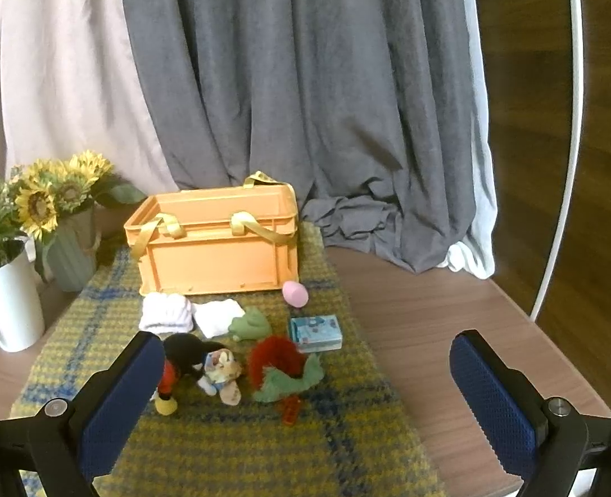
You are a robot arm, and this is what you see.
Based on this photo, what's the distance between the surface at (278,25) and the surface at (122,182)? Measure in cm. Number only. 45.9
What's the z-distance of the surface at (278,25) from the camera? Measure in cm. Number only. 54.3
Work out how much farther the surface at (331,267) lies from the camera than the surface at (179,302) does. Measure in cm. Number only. 18.3
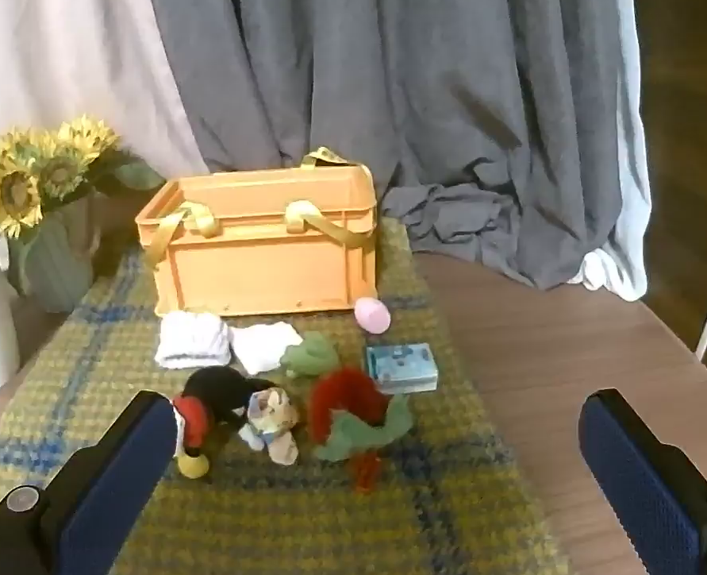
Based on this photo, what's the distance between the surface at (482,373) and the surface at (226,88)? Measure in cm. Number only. 51.5
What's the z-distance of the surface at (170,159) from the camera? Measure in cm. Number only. 74.2
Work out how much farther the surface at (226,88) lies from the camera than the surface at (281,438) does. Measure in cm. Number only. 23.1
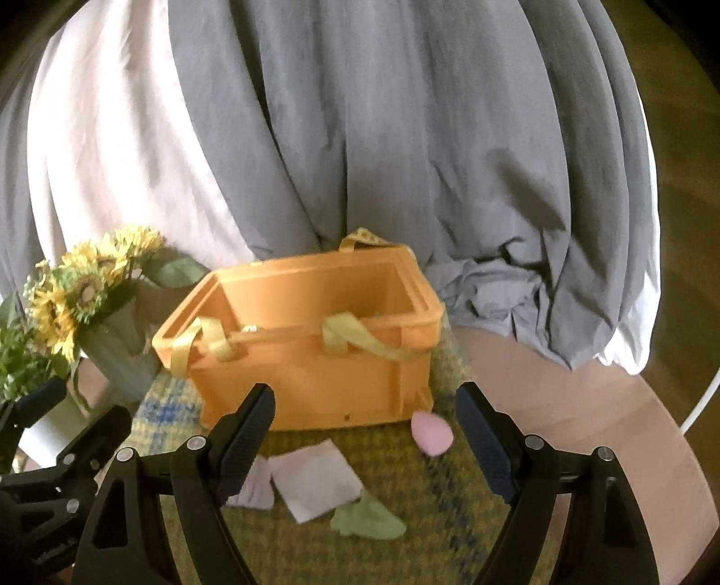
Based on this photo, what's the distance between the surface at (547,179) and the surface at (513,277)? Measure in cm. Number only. 17.8
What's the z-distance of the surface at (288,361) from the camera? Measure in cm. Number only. 23.7
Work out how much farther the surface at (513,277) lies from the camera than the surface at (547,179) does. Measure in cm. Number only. 13.8
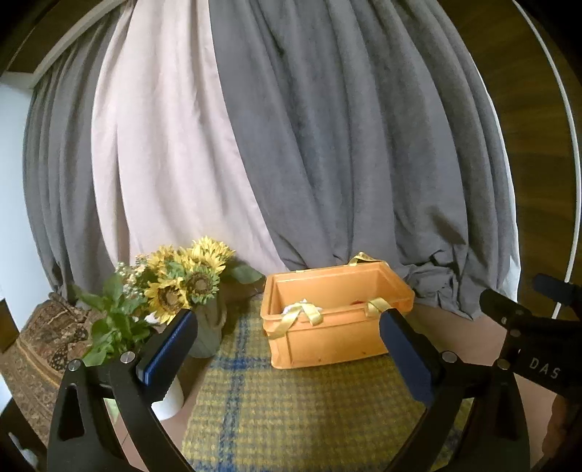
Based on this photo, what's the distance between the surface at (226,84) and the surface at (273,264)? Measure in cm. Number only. 51.0
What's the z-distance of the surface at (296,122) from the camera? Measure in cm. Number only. 44.5
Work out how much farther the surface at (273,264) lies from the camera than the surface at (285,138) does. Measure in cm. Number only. 18.3
